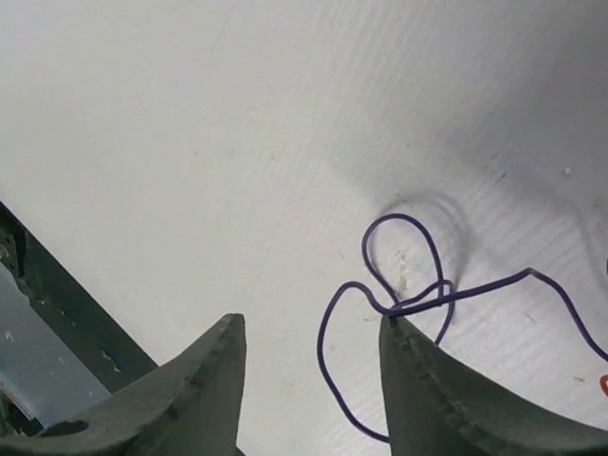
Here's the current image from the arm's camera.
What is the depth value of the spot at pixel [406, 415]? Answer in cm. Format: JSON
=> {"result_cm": 10.1}
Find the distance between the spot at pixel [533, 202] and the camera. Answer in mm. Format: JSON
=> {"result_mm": 163}
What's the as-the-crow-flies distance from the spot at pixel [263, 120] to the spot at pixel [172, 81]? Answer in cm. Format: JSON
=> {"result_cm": 5.3}
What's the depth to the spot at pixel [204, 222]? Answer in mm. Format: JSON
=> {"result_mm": 277}
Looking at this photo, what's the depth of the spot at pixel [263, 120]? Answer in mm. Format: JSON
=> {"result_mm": 219}
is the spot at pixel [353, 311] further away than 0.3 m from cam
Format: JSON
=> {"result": false}
